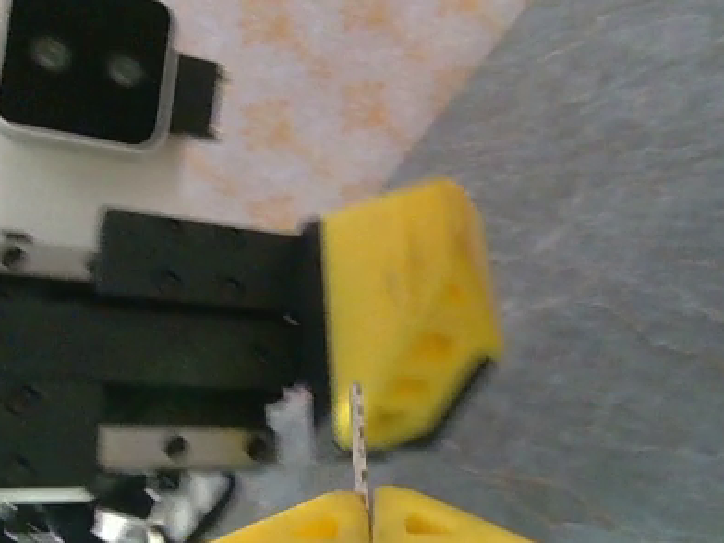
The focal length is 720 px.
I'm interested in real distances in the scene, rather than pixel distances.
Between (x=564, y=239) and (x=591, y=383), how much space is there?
102 mm

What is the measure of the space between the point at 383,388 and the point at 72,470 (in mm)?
67

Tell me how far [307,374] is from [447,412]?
0.042m

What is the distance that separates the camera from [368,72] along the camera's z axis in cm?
68.0

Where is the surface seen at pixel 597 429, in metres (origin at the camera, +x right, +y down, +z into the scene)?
(0.106, 0.071, 0.323)

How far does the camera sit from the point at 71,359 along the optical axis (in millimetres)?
162

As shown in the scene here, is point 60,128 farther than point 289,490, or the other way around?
point 289,490

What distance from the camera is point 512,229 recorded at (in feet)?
1.494

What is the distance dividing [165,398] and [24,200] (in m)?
0.064

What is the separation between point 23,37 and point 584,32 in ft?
1.452

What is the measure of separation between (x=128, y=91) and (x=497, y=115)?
407 mm

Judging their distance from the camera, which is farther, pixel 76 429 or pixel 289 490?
pixel 289 490

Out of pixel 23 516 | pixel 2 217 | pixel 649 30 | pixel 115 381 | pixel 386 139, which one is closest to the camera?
pixel 115 381

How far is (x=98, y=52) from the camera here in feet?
0.606

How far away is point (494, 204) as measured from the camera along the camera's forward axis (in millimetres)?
487

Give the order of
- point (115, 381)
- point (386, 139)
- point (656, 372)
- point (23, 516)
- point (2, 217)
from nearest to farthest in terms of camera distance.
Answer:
point (115, 381), point (2, 217), point (23, 516), point (656, 372), point (386, 139)

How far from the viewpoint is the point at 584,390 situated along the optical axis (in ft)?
1.116

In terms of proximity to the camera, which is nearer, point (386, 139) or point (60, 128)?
point (60, 128)

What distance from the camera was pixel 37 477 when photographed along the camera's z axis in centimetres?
14.9

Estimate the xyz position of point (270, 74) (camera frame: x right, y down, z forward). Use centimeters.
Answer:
(-8.3, -17.9, 65.4)

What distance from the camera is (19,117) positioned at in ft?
0.587

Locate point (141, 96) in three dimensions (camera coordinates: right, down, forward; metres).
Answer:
(-0.058, -0.046, 0.190)

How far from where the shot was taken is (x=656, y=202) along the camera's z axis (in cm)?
37.3
